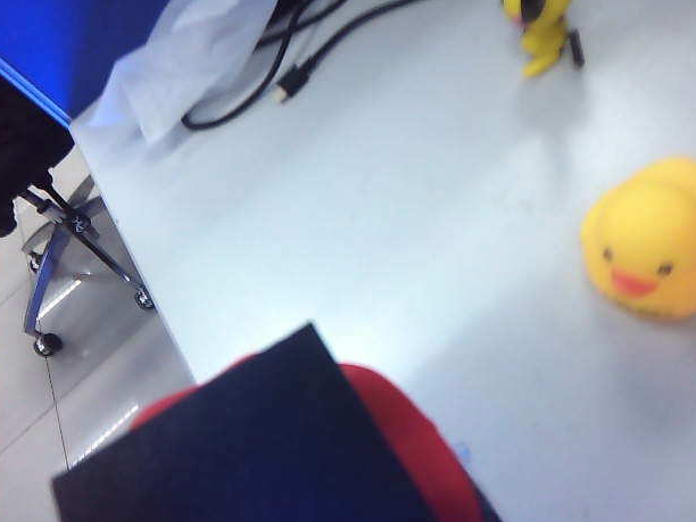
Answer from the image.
In the comparison between the surface at <36, 433> and the duck @ <655, 240>, the closer to the camera is the duck @ <655, 240>.
Relative to the camera, the surface at <613, 96> sits at a depth of twenty-one centimetres.
The camera sees the surface at <76, 92> at a depth of forty-one centimetres.
From the lens, the surface at <533, 425> is about sixteen centimetres away.
The surface at <428, 398> sits eighteen centimetres from the camera.
